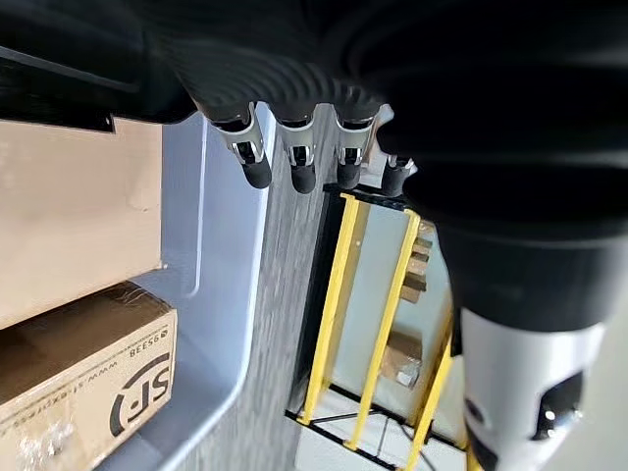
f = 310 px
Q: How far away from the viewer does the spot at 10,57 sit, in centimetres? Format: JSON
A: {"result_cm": 18.0}
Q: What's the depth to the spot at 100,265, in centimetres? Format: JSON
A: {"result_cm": 27.4}
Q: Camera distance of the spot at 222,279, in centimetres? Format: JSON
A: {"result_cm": 36.4}
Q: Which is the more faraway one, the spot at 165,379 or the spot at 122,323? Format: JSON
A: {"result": "spot at 165,379"}
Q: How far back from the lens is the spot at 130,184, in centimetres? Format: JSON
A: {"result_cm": 27.7}
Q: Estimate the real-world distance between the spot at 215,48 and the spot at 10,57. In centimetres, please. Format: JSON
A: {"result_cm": 20.6}
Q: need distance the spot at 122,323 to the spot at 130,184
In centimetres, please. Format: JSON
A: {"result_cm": 12.6}
